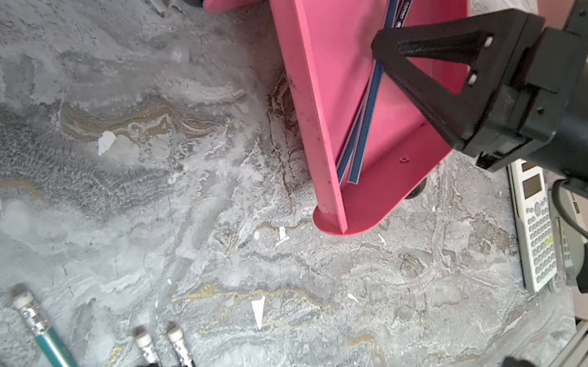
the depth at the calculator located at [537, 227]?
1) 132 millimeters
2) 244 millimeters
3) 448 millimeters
3

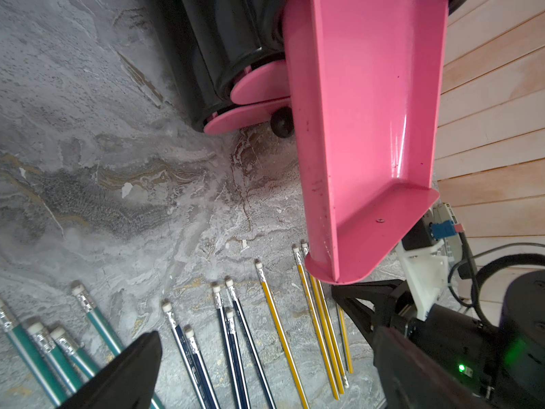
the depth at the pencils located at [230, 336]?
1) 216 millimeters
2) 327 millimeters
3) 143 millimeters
1

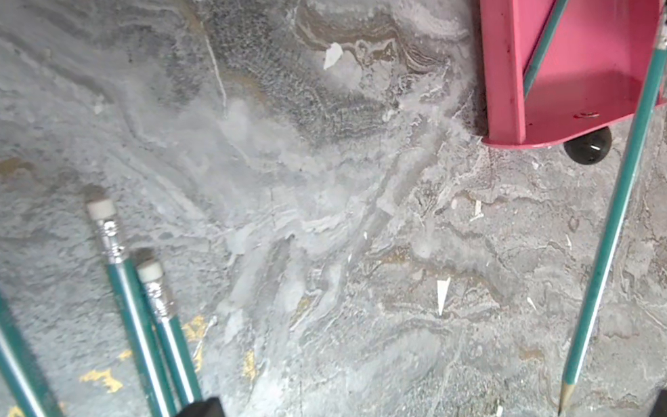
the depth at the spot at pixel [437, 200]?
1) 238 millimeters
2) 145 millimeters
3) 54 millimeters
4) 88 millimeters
1

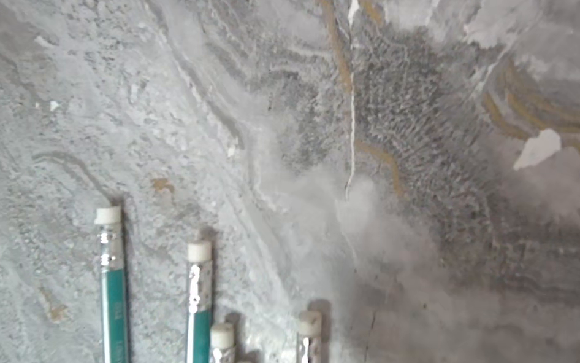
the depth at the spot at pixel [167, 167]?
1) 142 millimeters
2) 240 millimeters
1

